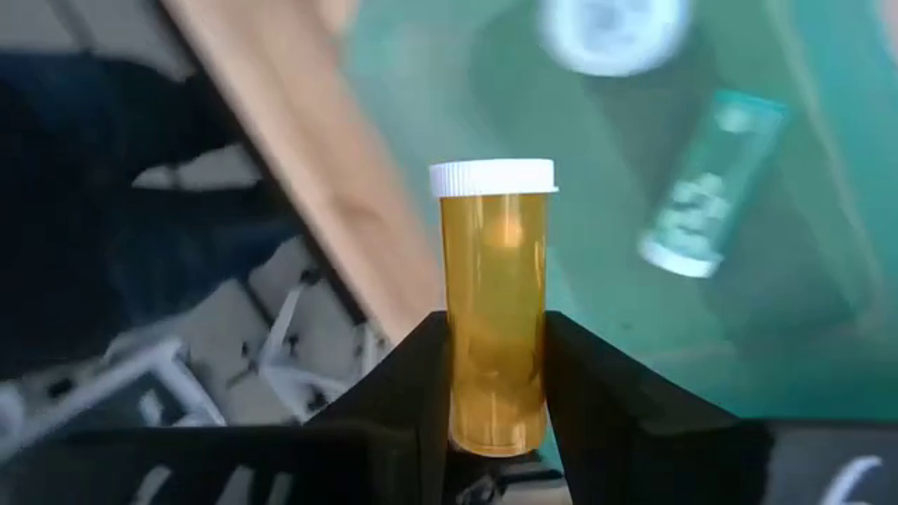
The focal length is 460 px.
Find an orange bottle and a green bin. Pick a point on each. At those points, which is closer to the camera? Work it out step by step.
Orange bottle: at (493, 293), depth ≈ 8.9 cm
Green bin: at (730, 309), depth ≈ 19.2 cm
Depths: 8.9 < 19.2
Closer: orange bottle
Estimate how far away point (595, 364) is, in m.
0.08
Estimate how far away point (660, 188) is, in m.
0.19
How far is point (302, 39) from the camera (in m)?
0.24
